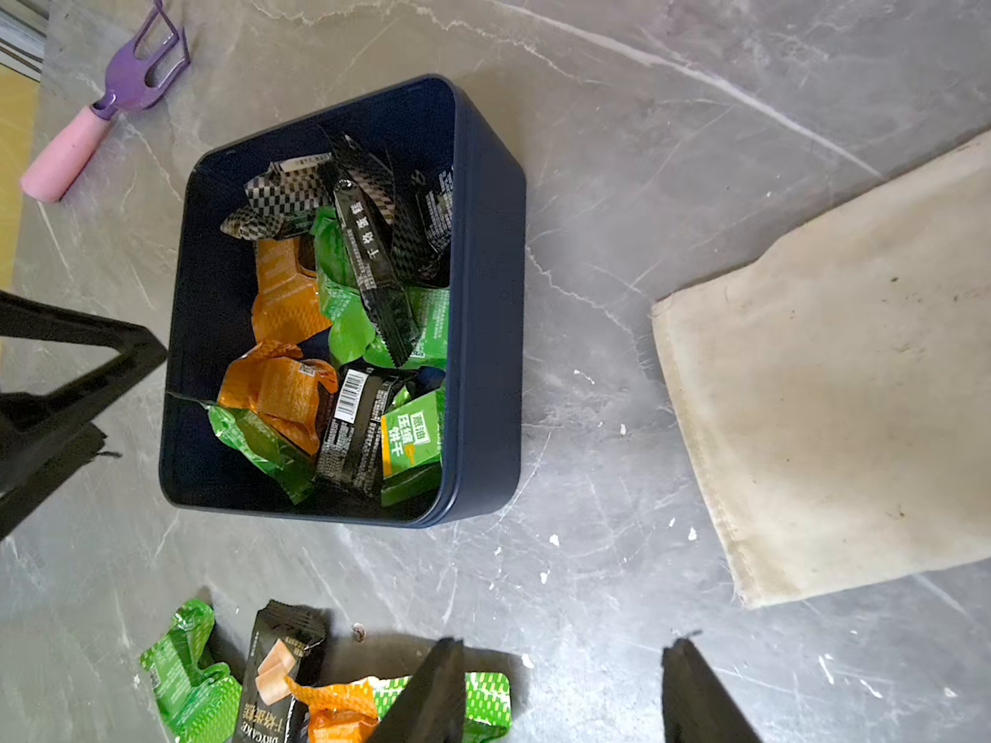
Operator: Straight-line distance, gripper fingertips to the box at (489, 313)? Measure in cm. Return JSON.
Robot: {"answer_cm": 14.8}
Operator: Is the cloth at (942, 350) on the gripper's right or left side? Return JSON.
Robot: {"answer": "right"}
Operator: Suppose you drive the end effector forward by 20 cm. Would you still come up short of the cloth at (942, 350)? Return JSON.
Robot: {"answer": false}
